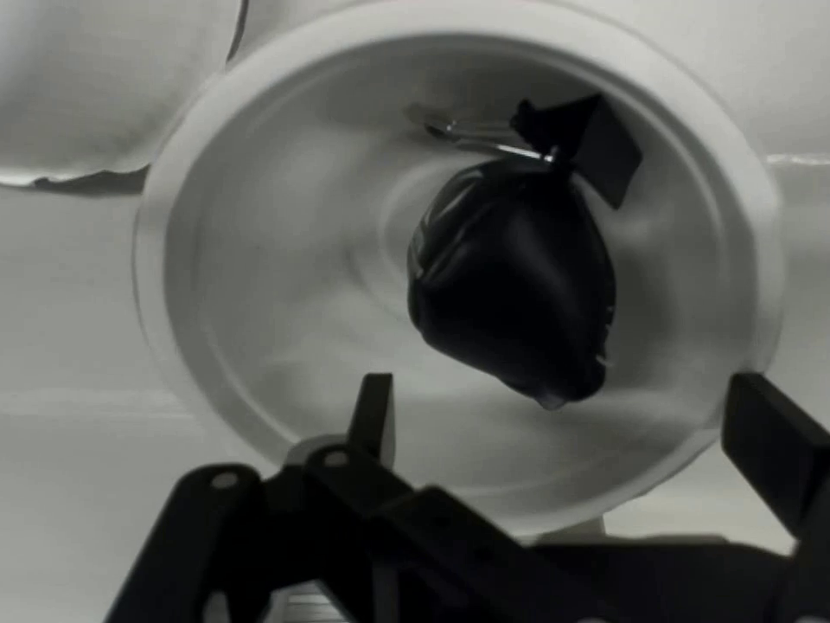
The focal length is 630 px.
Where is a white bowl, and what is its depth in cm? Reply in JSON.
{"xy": [295, 180], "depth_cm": 17.6}
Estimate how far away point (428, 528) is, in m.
0.090
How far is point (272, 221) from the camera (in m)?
0.182
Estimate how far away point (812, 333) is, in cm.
20.8
